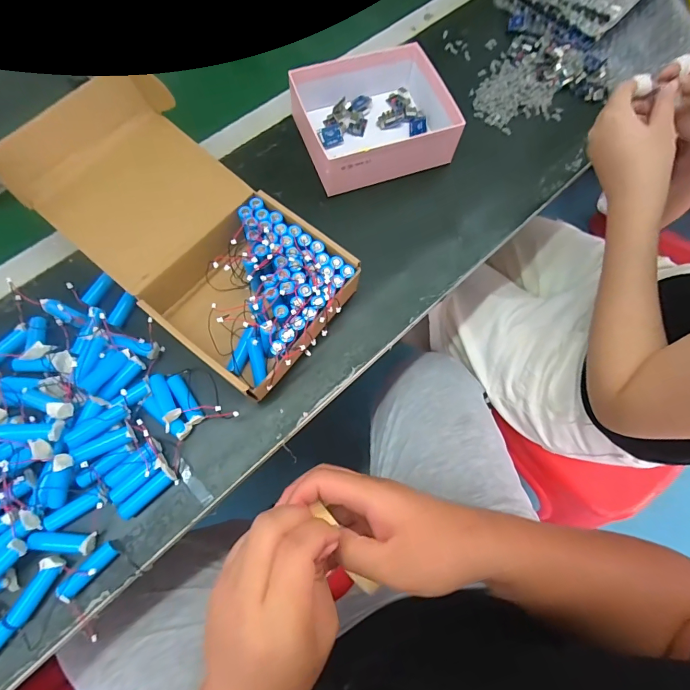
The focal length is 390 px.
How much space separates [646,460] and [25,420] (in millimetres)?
693

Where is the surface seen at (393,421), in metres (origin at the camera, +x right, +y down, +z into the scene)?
(0.068, 0.107, 0.553)

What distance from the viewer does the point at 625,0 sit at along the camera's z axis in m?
0.519

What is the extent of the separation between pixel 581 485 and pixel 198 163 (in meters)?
0.731

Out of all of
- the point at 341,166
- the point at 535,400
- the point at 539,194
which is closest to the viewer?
the point at 341,166

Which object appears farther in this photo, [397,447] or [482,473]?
[397,447]

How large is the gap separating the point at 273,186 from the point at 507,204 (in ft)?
0.937

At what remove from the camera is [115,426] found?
359mm

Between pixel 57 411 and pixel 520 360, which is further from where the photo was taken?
pixel 520 360

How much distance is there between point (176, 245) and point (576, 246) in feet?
2.030

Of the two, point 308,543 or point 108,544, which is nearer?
point 308,543

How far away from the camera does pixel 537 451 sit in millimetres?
687

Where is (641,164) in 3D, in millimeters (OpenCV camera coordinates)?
(274, -167, 364)

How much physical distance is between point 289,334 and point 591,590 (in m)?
0.312

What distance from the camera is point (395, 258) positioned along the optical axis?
541mm

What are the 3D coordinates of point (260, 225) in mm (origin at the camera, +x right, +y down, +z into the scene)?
(-84, -118, 391)

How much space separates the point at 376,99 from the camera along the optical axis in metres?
0.508

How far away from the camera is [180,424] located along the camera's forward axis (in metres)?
0.365

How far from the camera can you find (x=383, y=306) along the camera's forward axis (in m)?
0.434

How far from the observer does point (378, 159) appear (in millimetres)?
434

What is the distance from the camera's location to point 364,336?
0.416 meters

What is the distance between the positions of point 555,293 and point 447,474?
39.2cm

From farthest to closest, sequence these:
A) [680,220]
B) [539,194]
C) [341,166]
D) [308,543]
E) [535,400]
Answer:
[680,220], [535,400], [539,194], [341,166], [308,543]
